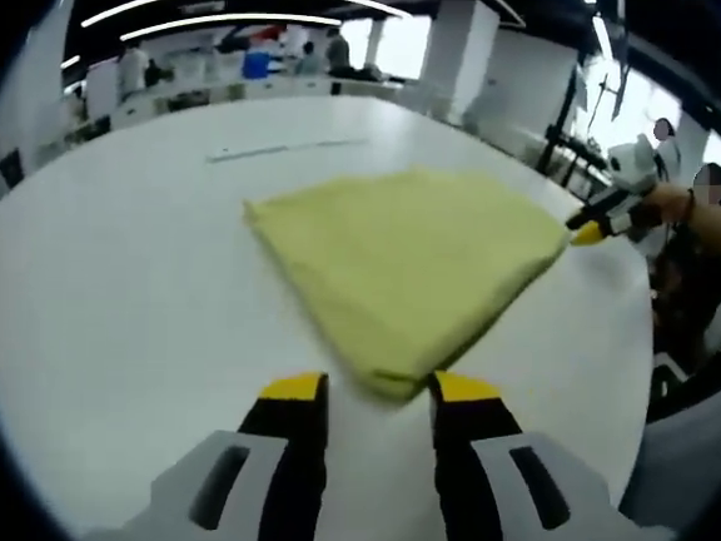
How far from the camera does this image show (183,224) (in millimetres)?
208

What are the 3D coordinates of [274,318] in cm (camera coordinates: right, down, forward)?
(-5.3, 3.0, 15.6)

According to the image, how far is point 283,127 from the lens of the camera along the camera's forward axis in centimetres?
47.0

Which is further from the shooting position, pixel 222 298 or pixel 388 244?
pixel 388 244

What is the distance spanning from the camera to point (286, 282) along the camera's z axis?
7.04 inches

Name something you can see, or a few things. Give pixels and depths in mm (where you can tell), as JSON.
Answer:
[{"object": "white table", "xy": [115, 307]}, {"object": "yellow garment", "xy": [407, 276], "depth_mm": 197}]

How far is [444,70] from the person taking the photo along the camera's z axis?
3.239 metres

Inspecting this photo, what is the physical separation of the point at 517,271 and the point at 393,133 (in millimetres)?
438

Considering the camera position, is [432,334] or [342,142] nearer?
[432,334]

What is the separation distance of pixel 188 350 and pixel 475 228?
280 millimetres

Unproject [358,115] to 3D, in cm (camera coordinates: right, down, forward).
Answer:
(-1.0, -41.4, 62.9)

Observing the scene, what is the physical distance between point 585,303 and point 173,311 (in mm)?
369

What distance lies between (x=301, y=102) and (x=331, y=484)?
91.9 centimetres

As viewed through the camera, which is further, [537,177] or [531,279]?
[537,177]

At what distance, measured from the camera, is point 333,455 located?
4.06 inches

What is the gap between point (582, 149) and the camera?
0.519 m

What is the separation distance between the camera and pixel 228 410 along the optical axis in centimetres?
10.9

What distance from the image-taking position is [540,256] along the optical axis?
0.255m
